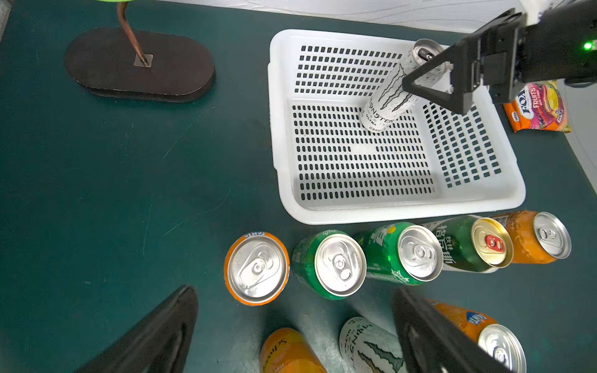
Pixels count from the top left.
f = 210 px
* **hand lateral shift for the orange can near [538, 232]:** 0.303 m to the right
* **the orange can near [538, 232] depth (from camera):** 0.260 m
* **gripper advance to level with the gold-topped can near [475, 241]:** 0.124 m
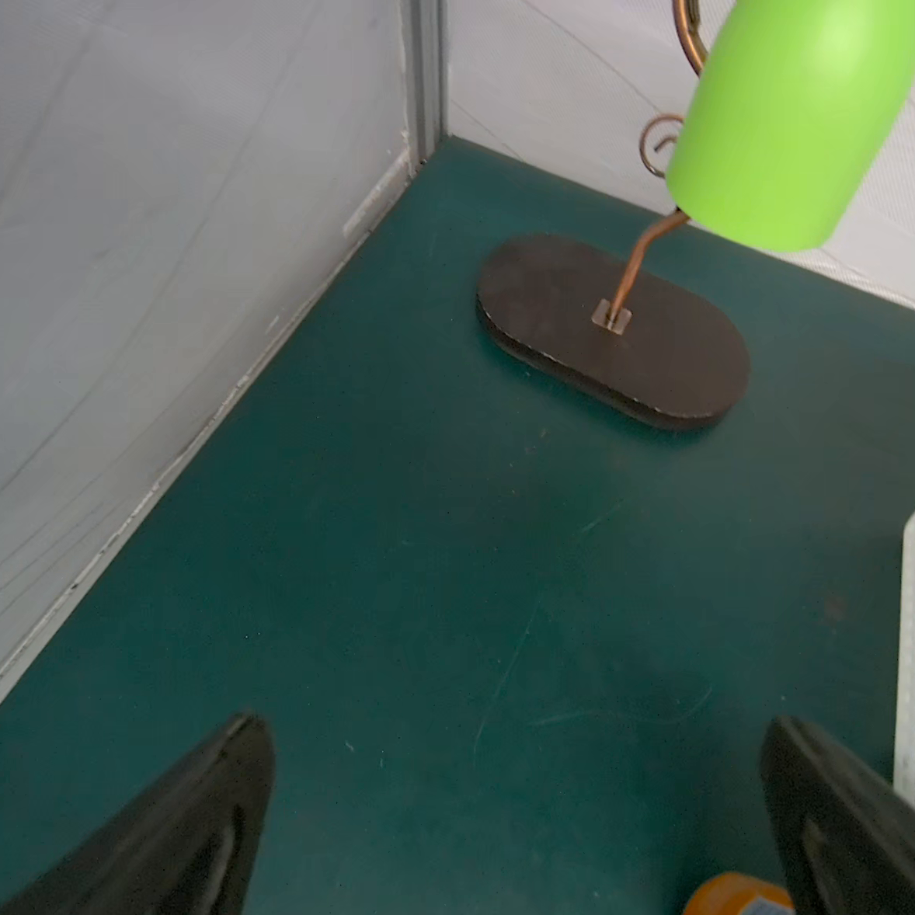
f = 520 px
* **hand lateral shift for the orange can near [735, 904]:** 0.090 m to the right
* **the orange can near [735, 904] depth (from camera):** 0.216 m
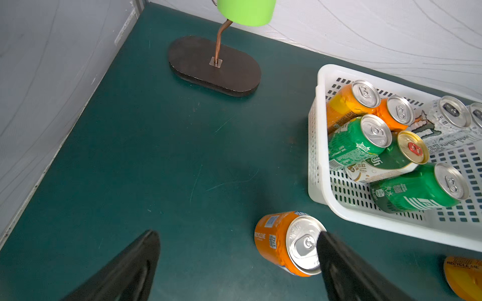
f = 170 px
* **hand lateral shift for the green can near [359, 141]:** 0.185 m to the right
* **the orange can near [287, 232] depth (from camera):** 0.185 m
